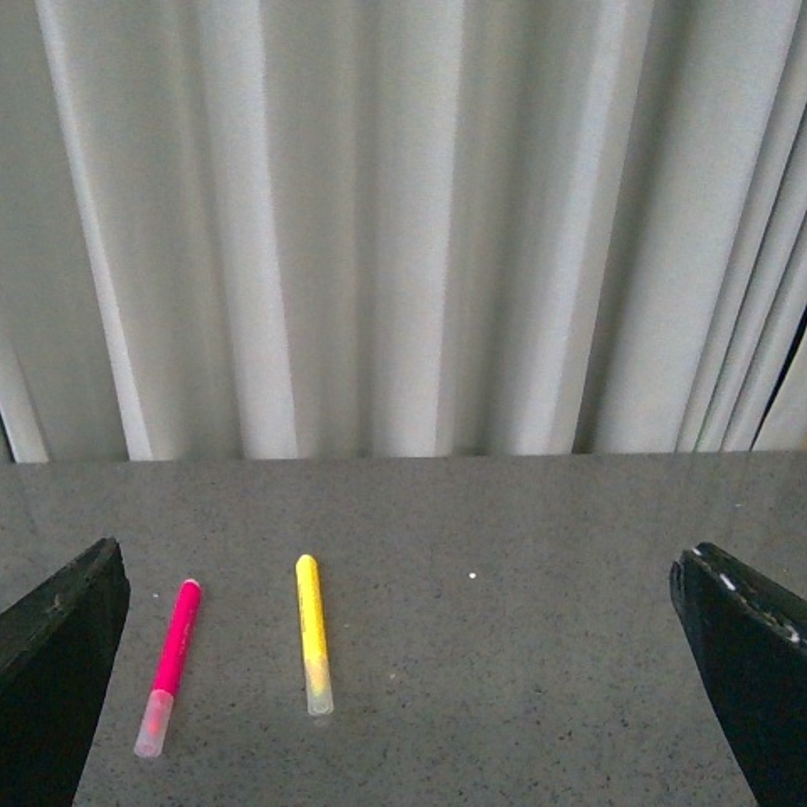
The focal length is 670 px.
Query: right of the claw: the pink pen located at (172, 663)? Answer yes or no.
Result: no
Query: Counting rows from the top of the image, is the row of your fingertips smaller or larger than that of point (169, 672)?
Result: smaller
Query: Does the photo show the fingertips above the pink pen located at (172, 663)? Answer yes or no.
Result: yes
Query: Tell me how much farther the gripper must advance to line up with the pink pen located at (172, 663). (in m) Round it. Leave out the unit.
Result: 0.21
